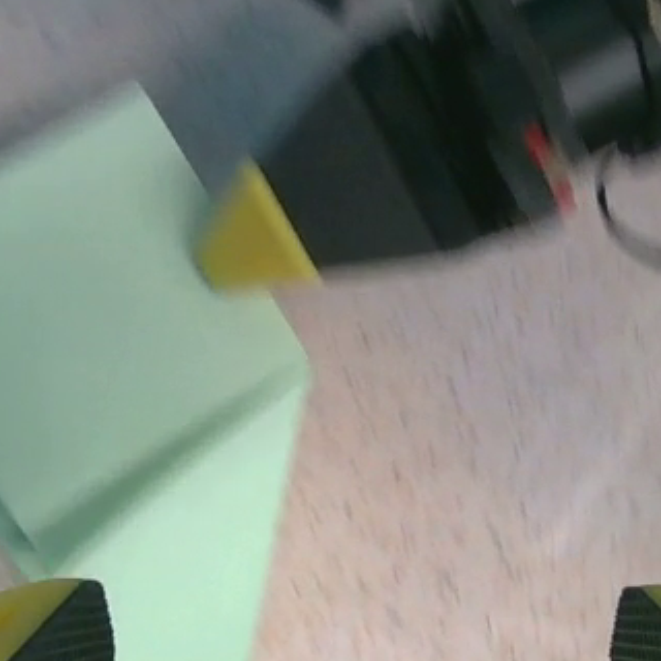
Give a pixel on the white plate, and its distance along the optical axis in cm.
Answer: white plate not visible
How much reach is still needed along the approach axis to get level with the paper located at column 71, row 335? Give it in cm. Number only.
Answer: 13.6
